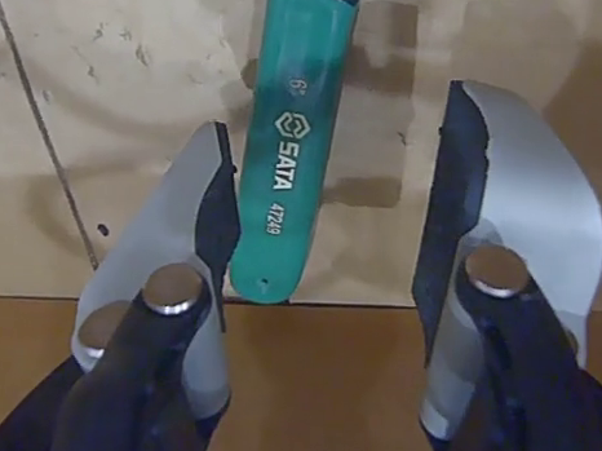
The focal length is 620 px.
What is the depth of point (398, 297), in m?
0.190
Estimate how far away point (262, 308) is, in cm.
19.6
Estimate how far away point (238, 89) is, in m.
0.146
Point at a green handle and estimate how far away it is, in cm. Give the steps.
Location: (304, 35)
Edges: (251, 120), (333, 130)
Apparent size = √((333 − 251)² + (130 − 120)²) = 83 px
Physical size ≈ 1.8 cm
Distance = focal length × physical size / apparent size = 620 × 1.8 / 83 = 13.4 cm
